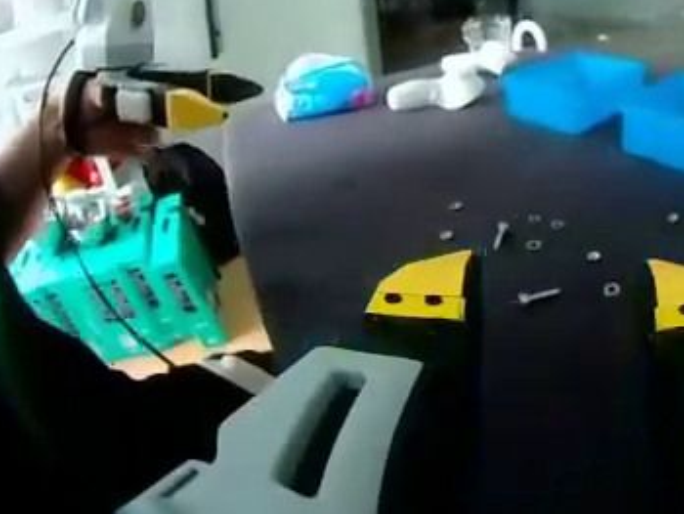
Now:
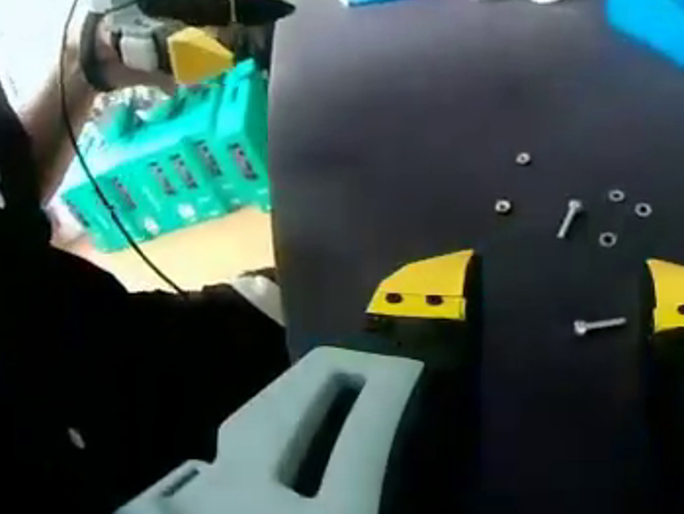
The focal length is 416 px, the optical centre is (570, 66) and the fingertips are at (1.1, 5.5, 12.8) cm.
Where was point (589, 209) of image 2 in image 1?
[514, 230]
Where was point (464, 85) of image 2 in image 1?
[398, 166]
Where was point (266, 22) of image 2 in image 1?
[235, 103]
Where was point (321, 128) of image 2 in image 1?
[281, 201]
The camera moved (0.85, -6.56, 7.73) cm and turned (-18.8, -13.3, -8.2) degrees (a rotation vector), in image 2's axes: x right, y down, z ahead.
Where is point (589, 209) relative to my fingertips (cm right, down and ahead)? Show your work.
Match in image 1: (514, 230)
Lens distortion: small
With the camera's turn undone = (514, 230) rotated by (18.8, 13.3, 8.2) degrees = (600, 83)
Shift in y = 83 − 209 = -126 px
Pixels from centre = 83 − 66 = 17 px
Depth = (focal length × move down − pixels from centre × move ahead) ÷ shift = (416 × (-6.56) − 17 × 7.73) ÷ (-126) = (-2728.96 − 131.41) ÷ (-126) = -2860.37 ÷ (-126) = 22.7 cm
Right of the camera ≈ 1.1 cm
Down from the camera ≈ 8.2 cm
Offset = (right, down, depth) − fingertips = (1.1, 8.2, 22.7) − (1.1, 5.5, 12.8) = (0.0, 2.7, 9.9) cm
Would closing now pinch that exact spot? no
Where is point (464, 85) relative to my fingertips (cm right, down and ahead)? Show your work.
Match in image 1: (398, 166)
Lens distortion: too large to triangulate
Depth ≈ 33.4 cm
Right of the camera ≈ -8.8 cm
Down from the camera ≈ 1.5 cm
Offset = (right, down, depth) − fingertips = (-8.8, 1.5, 33.4) − (1.1, 5.5, 12.8) = (-9.9, -4.0, 20.6) cm
Would closing now pinch that exact spot? no
